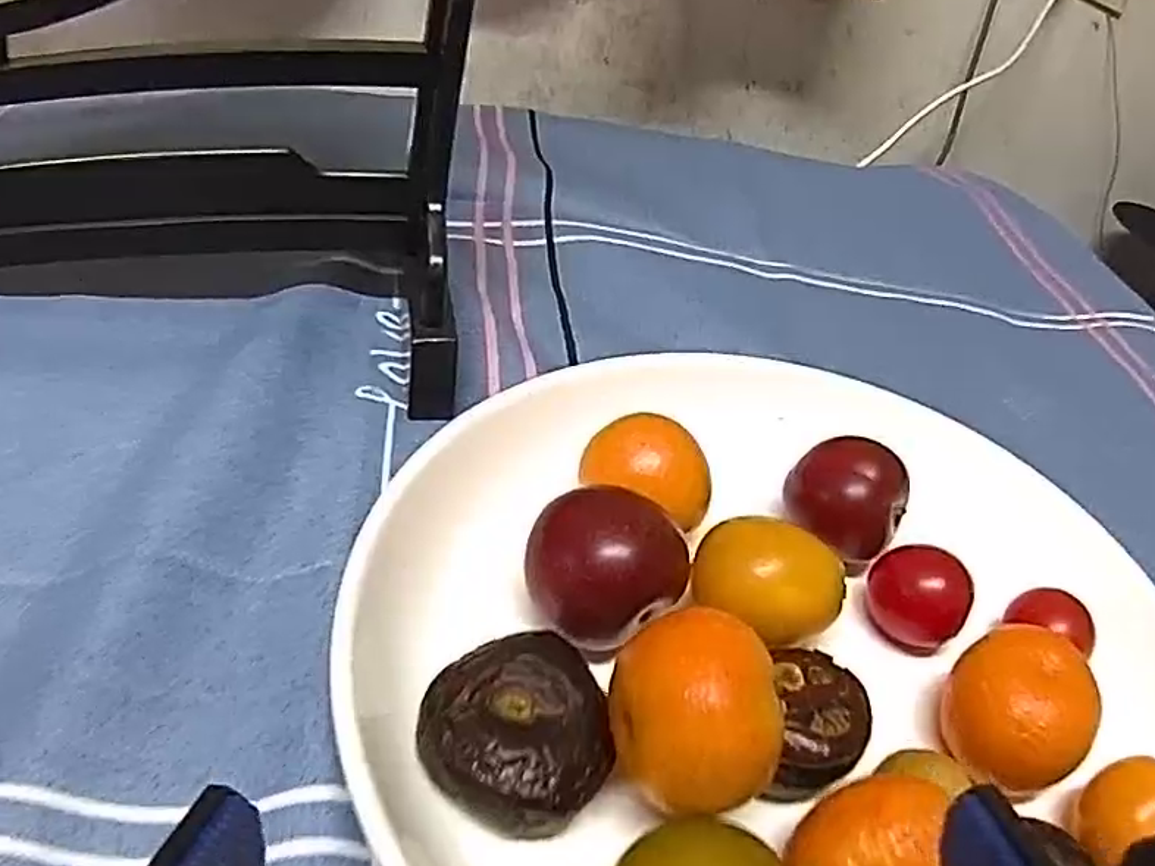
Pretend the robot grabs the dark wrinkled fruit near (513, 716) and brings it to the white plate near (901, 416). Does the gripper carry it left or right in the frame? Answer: Right
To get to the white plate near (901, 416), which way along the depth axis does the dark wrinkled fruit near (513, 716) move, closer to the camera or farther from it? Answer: Farther
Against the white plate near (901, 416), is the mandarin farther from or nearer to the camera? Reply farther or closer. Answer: Closer
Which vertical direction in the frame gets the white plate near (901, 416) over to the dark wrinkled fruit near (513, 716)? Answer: Down
